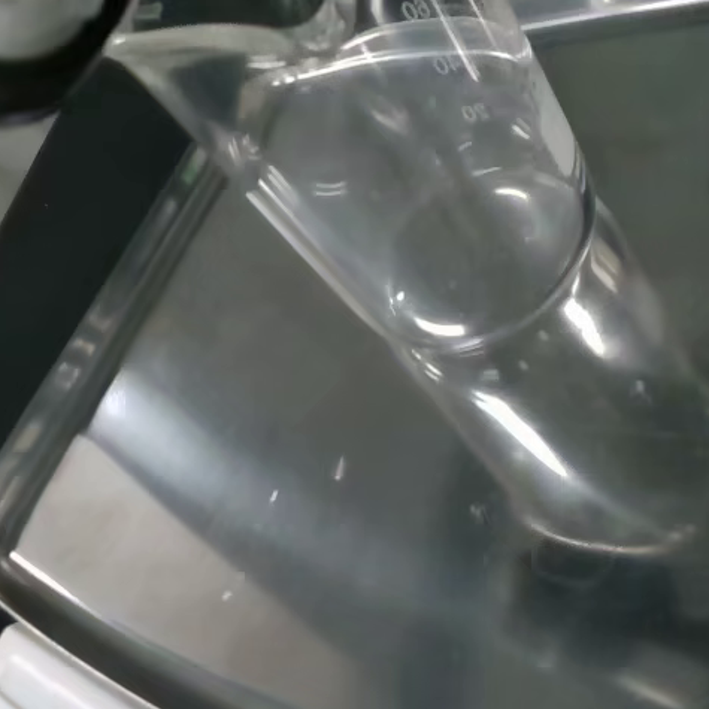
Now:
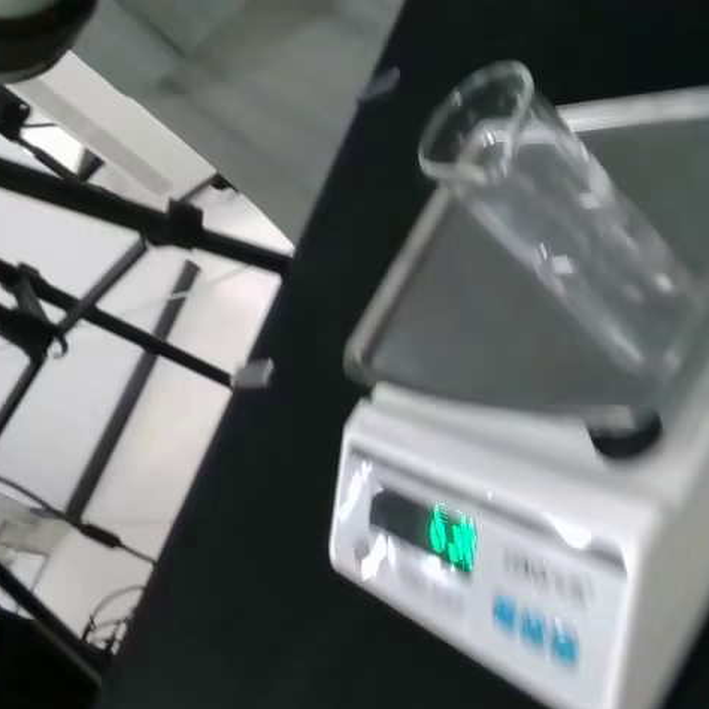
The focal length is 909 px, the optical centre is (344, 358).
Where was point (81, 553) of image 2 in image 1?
out of view
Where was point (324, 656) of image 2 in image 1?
out of view
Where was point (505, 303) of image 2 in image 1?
[321, 425]
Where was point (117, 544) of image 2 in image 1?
out of view
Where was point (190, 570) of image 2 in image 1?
out of view
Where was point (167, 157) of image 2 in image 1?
out of view
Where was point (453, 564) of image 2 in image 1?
out of view
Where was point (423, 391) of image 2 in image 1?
[124, 646]
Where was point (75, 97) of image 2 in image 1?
out of view
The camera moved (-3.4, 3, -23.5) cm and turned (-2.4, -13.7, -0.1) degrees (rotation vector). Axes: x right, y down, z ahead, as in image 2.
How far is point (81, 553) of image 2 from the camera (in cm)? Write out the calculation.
Same point in image 1: out of view, so can't triangulate
Depth by eye ~ 262.3 cm
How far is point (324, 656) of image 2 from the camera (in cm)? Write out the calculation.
Same point in image 1: out of view, so can't triangulate
Depth by eye ~ 48.0 cm
